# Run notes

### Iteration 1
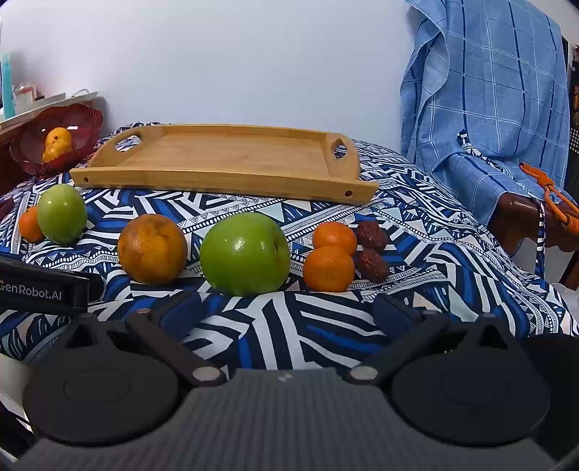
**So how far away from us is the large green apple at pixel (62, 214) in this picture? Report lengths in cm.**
18.2

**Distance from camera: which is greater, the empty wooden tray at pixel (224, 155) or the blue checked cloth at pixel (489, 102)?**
blue checked cloth


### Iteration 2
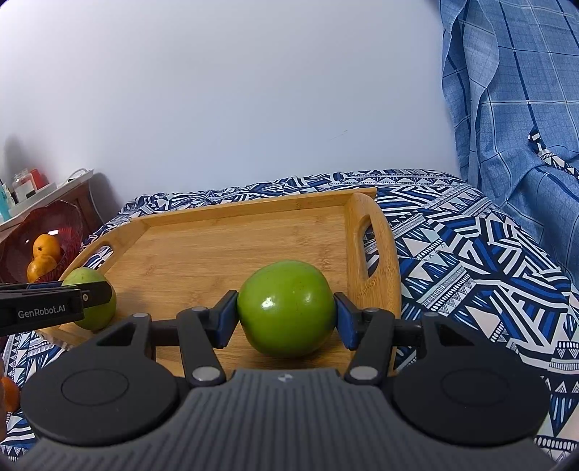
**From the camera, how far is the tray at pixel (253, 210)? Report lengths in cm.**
35.3

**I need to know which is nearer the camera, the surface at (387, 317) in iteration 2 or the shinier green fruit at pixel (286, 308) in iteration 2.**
surface at (387, 317) in iteration 2

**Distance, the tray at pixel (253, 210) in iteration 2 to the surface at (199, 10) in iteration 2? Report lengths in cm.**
49.1


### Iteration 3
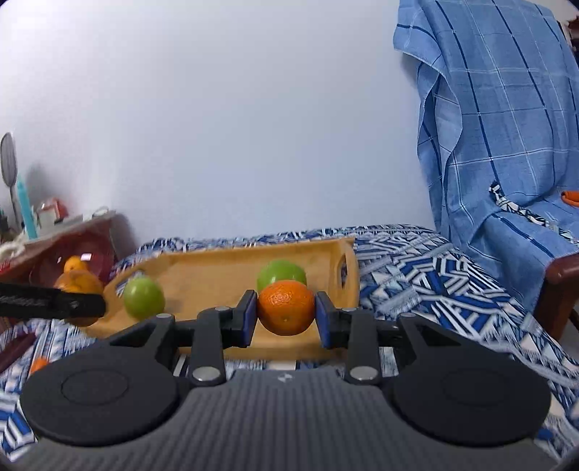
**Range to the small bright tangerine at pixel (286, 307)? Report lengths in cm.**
12.8

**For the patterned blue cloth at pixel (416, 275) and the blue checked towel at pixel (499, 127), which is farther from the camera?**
blue checked towel


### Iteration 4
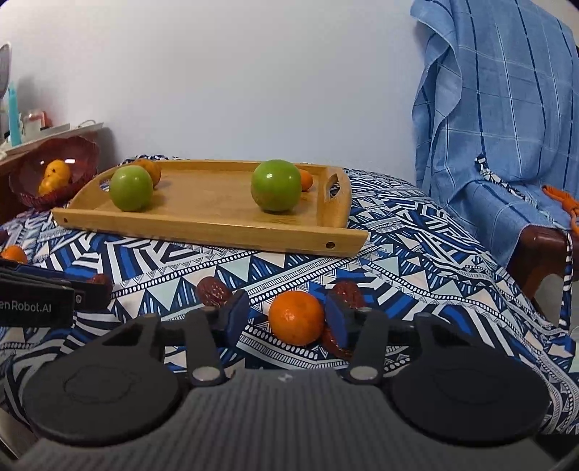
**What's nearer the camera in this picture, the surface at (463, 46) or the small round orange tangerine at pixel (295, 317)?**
small round orange tangerine at pixel (295, 317)

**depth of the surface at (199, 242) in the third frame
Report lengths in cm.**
72.6


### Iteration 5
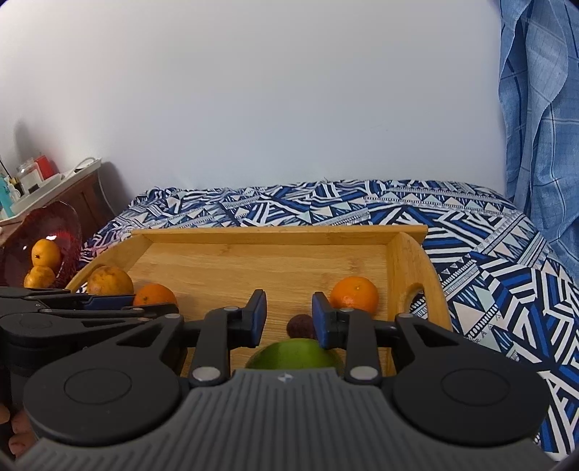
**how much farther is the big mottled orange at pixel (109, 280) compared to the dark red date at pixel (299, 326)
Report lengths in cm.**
4.4

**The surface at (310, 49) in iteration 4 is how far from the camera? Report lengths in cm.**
57.9

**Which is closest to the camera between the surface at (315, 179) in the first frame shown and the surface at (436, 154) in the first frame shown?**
surface at (315, 179) in the first frame shown

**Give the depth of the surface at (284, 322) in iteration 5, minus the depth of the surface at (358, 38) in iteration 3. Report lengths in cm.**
-35.2

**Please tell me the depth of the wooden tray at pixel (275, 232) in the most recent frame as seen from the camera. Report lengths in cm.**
28.3

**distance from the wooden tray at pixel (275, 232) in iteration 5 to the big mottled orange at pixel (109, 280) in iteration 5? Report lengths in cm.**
17.8

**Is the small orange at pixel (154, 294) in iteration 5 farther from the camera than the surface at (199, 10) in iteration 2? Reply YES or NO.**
NO

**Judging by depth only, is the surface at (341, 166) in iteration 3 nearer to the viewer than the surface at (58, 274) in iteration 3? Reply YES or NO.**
NO

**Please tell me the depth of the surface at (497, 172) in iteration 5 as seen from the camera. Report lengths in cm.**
41.8

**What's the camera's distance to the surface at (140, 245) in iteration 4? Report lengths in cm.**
24.8

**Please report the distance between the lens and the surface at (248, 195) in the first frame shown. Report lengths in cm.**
28.7

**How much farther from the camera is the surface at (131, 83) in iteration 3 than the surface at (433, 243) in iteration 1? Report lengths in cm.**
40.3

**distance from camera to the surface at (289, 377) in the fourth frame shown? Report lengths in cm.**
5.6

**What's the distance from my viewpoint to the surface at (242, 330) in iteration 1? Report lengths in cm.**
13.1

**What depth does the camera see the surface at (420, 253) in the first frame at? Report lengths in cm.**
23.2

